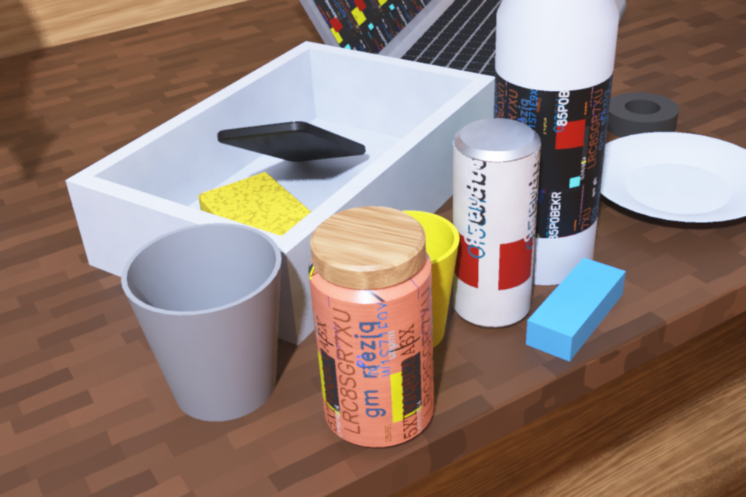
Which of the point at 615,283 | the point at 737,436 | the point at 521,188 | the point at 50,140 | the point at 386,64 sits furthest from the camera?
the point at 737,436

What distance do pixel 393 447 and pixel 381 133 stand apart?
39.5cm

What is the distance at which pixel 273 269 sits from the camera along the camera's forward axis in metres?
0.504

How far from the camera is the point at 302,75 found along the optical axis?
0.835 meters

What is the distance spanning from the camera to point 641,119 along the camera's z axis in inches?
31.46

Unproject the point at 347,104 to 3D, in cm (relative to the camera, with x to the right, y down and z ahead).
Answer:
(-2.4, -13.7, 84.2)

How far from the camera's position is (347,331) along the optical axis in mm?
460

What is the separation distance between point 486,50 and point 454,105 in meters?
0.279

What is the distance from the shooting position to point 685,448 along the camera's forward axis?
1392mm

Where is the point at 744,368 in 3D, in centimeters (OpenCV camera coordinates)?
(64.4, 20.8, 153.5)

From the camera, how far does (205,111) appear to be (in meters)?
0.731

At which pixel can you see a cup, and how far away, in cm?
(218,342), 49.0 cm

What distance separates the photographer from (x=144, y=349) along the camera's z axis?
1.955 ft

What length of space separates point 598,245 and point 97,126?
0.512 meters

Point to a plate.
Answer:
[676,176]

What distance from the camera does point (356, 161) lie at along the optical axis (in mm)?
793

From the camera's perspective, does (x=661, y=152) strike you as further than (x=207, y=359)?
Yes

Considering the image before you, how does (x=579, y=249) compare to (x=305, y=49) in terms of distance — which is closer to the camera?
(x=579, y=249)

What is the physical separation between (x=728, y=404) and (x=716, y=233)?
0.897 meters
